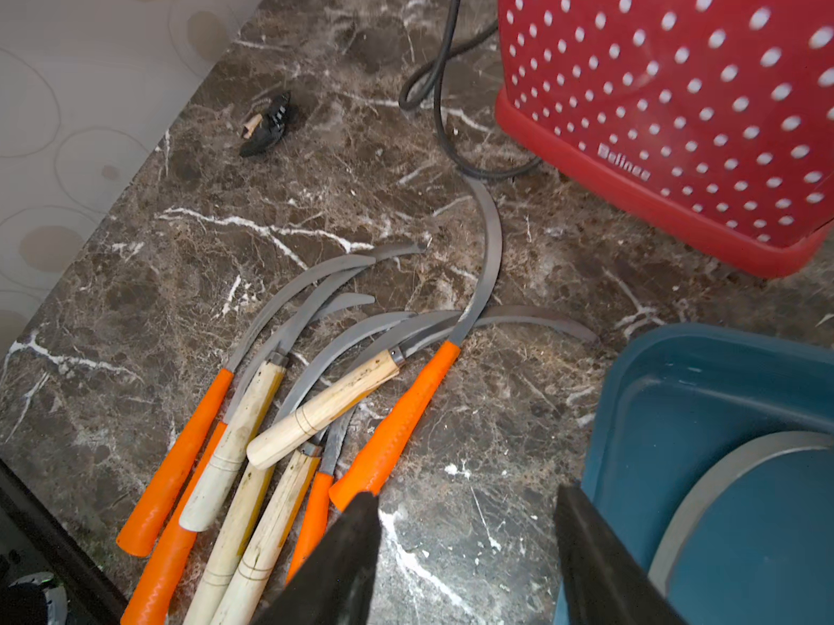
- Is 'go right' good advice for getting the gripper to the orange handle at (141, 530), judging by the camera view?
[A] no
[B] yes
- A
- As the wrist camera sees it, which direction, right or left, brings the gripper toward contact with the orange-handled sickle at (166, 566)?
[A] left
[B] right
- A
